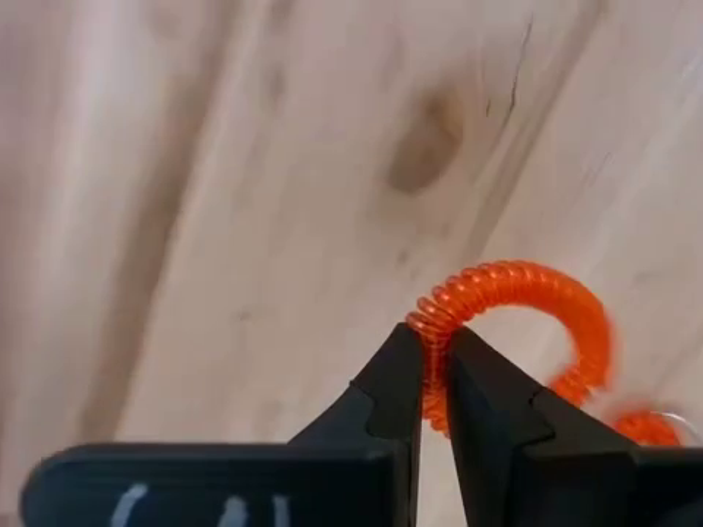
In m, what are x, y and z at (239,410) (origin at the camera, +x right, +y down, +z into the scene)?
(-0.043, 0.057, 0.186)

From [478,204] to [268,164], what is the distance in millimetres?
67

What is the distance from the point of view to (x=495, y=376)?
0.077 m

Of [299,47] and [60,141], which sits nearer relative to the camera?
[299,47]

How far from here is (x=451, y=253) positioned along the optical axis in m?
0.153

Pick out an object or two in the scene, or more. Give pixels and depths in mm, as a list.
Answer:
- orange-red spring keychain (532, 293): 98 mm

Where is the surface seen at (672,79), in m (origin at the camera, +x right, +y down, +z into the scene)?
(0.092, -0.053, 0.127)

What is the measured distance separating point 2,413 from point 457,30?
0.224 m

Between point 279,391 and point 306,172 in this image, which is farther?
point 279,391

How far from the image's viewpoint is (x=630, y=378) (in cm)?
15.8

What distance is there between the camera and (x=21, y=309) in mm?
184

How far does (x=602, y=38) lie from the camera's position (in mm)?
126

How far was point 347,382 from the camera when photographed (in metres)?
0.175

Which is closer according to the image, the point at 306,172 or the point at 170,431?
the point at 306,172

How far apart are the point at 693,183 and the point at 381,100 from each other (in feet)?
0.322

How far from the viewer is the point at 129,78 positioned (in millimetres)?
150

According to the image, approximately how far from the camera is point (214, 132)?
0.498ft

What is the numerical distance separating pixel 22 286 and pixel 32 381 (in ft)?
0.134
